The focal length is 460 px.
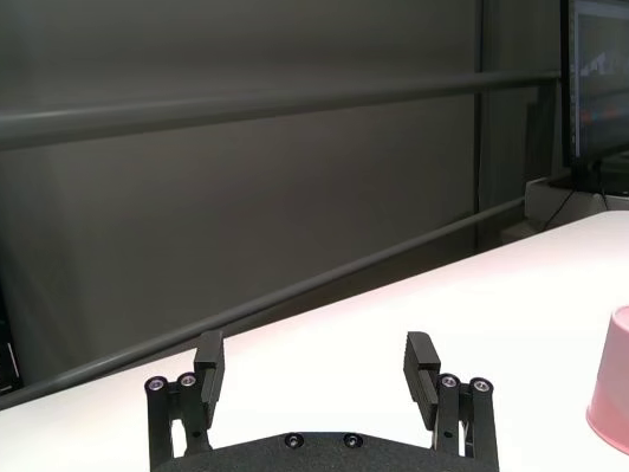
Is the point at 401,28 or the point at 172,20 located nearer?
the point at 172,20

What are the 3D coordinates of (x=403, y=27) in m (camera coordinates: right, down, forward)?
(0.236, -0.551, 1.215)

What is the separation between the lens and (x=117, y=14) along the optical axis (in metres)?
0.764

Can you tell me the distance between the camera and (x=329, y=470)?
0.337 feet

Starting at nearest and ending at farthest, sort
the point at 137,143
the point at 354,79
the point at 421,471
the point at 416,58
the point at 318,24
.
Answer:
the point at 421,471
the point at 137,143
the point at 318,24
the point at 354,79
the point at 416,58

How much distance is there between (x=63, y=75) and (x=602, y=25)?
1.159m

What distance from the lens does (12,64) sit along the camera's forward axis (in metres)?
0.681

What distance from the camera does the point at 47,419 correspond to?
37.0 centimetres

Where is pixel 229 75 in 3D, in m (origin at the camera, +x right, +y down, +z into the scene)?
(-0.172, -0.327, 0.923)

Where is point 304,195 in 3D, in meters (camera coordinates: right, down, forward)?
(-0.025, -0.096, 1.099)

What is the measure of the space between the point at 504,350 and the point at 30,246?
2.382 ft

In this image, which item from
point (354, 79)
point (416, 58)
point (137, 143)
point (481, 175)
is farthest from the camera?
point (481, 175)

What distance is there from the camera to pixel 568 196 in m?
1.224

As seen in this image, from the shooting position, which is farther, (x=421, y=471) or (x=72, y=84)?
(x=72, y=84)

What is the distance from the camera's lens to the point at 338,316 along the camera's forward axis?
20.34 inches

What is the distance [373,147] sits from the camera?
1.215m

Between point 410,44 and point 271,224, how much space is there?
637 millimetres

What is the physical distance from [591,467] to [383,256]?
728 mm

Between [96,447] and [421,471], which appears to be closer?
[421,471]

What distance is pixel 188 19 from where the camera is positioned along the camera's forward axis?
84.5cm

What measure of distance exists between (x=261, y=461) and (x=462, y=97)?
4.853 feet

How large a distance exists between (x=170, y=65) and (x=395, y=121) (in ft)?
2.093

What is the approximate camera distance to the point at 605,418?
32.4 cm
